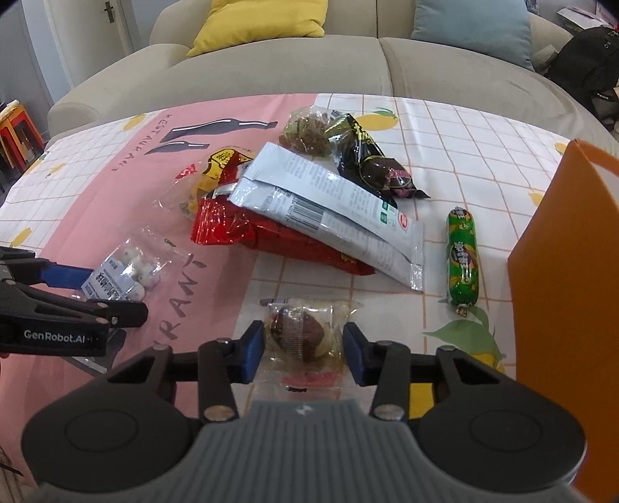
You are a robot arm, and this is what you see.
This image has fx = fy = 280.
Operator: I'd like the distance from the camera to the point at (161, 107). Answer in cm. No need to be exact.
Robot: 47 centimetres.
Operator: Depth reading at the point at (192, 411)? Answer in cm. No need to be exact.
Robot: 14 centimetres.
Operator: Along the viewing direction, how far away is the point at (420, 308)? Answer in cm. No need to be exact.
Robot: 17 centimetres.
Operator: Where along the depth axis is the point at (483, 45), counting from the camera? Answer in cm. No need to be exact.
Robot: 60 centimetres.
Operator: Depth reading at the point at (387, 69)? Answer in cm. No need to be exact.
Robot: 51 centimetres.
